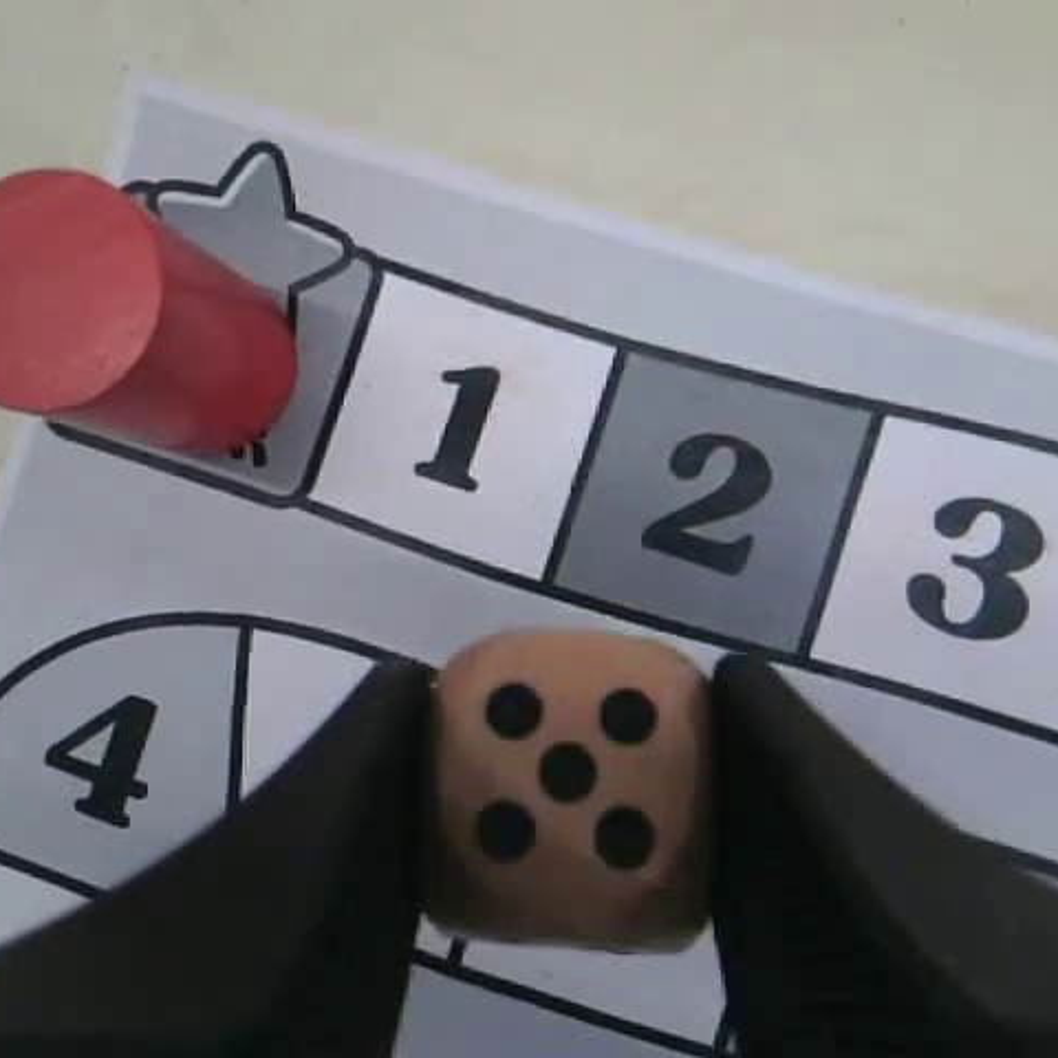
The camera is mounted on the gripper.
Measured across, the tan die at (569, 776) comes to 1 inch.
The range from the camera to the tan die at (569, 776) is 4 inches.
